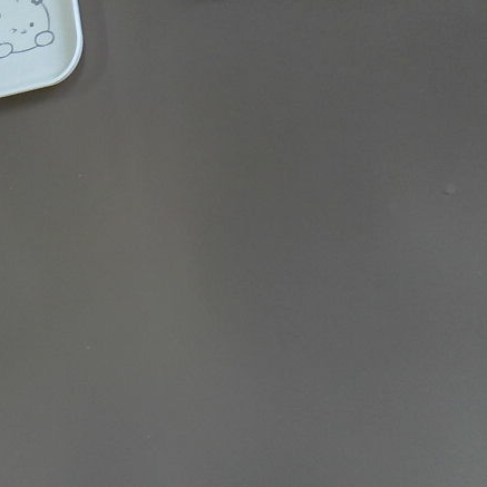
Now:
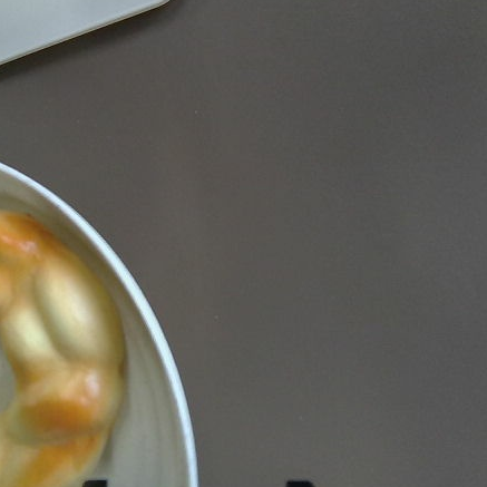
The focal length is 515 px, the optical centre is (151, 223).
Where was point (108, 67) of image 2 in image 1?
[12, 129]
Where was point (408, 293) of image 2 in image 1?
[229, 342]
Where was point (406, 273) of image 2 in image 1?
[229, 326]
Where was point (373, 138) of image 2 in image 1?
[211, 215]
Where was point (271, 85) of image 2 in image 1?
[137, 161]
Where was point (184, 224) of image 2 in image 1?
[65, 268]
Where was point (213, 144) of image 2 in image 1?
[91, 204]
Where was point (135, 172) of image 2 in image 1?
[29, 220]
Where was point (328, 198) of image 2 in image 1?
[175, 260]
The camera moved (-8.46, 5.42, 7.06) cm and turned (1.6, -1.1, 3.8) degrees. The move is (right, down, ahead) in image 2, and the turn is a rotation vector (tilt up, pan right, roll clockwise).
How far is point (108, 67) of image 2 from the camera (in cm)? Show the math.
In image 1: (12, 129)
Lens distortion: small
With the camera's turn undone = (12, 129) rotated by (-1.6, 1.1, -3.8) degrees = (18, 153)
Shift in x = 18 - 108 = -90 px
Pixels from centre = 18 - 151 = -133 px
Depth = (focal length · move right - pixels from centre · move ahead) / shift = (515 · (-8.46) - (-133) · 7.06) / (-90) = (-4356.9 - (-938.98)) / (-90) = -3417.92 / (-90) = 38.0 cm
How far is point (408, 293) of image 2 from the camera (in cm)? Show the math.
In image 1: (229, 342)
Lens distortion: small
With the camera's turn undone = (229, 342) rotated by (-1.6, 1.1, -3.8) degrees = (248, 352)
Shift in x = 248 - 408 = -160 px
Pixels from centre = 248 - 151 = 97 px
Depth = (focal length · move right - pixels from centre · move ahead) / shift = (515 · (-8.46) - 97 · 7.06) / (-160) = (-4356.9 - 684.82) / (-160) = -5041.72 / (-160) = 31.5 cm
